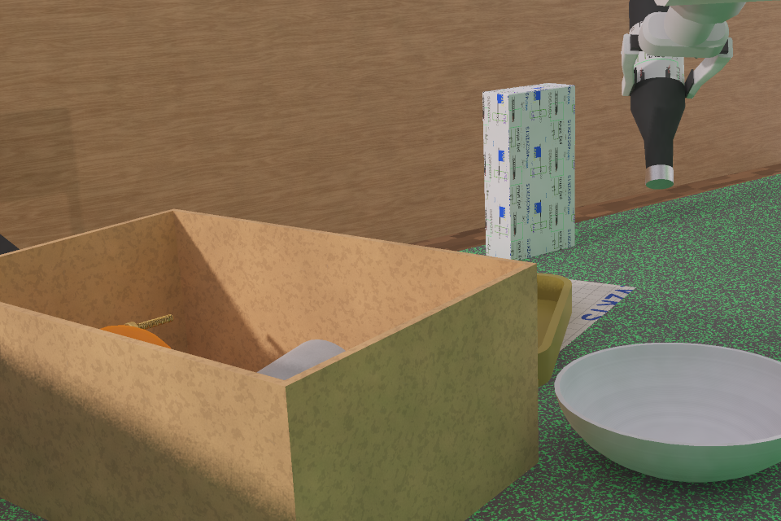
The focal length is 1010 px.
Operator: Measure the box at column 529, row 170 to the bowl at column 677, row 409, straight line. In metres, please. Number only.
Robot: 0.393
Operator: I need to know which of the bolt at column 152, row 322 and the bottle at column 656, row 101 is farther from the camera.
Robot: bottle
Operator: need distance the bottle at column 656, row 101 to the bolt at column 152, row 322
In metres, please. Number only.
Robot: 0.687
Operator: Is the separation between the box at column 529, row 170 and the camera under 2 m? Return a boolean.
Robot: true
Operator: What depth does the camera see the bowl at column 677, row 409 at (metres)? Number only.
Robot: 0.629
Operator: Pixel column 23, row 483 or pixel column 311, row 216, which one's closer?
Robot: pixel column 23, row 483
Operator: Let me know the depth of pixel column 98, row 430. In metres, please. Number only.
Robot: 0.495
